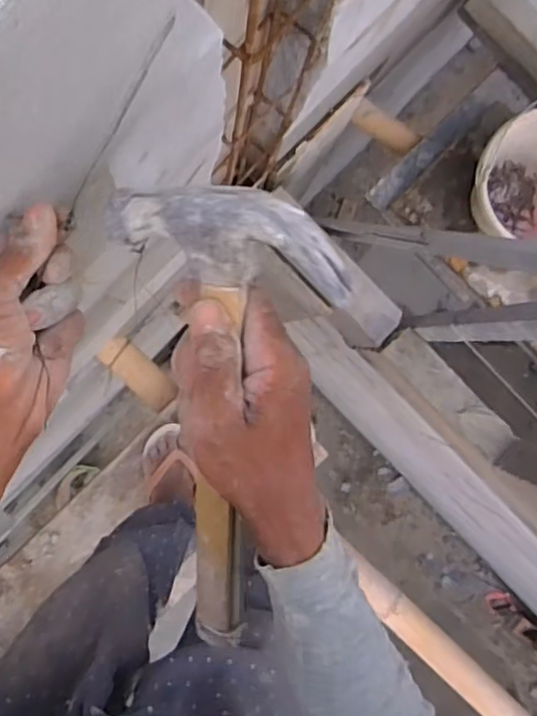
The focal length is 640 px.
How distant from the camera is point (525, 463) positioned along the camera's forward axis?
1.176 m

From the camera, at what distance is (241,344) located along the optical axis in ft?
1.085

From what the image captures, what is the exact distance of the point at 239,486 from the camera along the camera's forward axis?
31.9cm

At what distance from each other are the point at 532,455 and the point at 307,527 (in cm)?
94.4

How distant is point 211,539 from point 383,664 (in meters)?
0.120

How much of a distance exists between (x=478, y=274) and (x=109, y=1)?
1207 mm

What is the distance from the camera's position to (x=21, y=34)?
0.232 m

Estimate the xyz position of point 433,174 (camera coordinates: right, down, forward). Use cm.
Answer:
(34.3, -38.5, 137.1)

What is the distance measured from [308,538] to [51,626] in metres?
0.460

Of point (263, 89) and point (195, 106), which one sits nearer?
point (195, 106)

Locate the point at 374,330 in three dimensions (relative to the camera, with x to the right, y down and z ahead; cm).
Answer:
(20.6, -5.4, 127.5)

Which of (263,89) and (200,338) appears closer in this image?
(200,338)

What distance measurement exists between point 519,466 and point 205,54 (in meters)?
1.007

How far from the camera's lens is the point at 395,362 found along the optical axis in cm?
128.5

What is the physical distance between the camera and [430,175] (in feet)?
4.346

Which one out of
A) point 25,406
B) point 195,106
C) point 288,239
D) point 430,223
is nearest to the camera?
point 288,239

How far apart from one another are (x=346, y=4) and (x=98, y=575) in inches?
27.67

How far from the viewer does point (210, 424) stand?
306 millimetres

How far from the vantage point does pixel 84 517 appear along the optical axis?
130.6 centimetres

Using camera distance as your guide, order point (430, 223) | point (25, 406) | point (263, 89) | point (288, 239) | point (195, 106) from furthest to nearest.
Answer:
point (430, 223) → point (263, 89) → point (195, 106) → point (25, 406) → point (288, 239)

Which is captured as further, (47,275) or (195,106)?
(195,106)

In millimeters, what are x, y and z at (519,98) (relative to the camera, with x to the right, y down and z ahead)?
(534, -555, 1405)

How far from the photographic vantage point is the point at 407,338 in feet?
4.187
